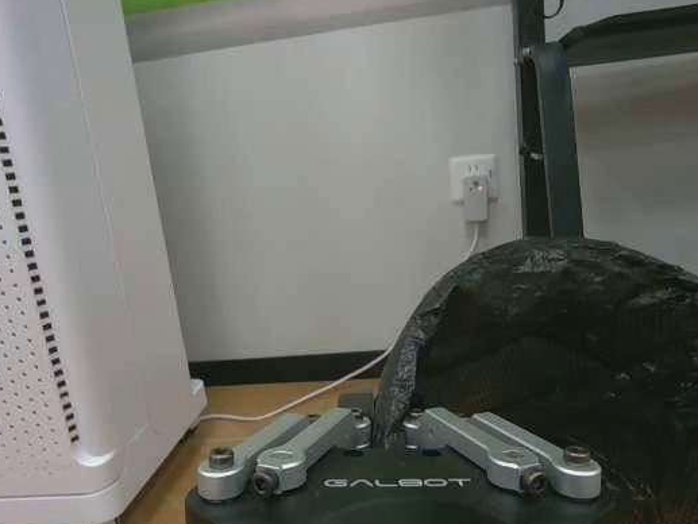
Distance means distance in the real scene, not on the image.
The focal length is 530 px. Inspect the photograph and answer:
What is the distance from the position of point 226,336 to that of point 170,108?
47.5 centimetres

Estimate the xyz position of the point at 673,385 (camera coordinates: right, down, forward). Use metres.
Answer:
(0.156, 0.060, 0.251)

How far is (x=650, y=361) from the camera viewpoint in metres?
0.251

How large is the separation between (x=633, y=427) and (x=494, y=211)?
78.0cm

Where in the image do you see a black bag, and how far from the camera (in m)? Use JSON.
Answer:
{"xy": [621, 368], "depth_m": 0.257}

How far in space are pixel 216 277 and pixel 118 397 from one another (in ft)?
1.533

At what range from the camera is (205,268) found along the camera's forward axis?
110.6 centimetres

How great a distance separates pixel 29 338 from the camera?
1.929ft

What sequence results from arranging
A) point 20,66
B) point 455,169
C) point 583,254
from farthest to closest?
point 455,169
point 20,66
point 583,254

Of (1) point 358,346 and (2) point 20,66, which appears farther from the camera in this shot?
(1) point 358,346

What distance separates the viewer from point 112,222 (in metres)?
0.694

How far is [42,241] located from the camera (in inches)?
22.75

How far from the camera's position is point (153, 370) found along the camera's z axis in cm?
76.0

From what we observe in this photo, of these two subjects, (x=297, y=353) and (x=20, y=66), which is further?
(x=297, y=353)

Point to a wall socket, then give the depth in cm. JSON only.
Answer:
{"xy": [461, 168], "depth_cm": 99.3}

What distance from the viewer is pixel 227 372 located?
1.140 metres

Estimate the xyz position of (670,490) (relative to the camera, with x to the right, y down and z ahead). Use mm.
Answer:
(155, 110, 249)

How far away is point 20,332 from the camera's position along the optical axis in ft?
1.929

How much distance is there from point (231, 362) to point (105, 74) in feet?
2.074
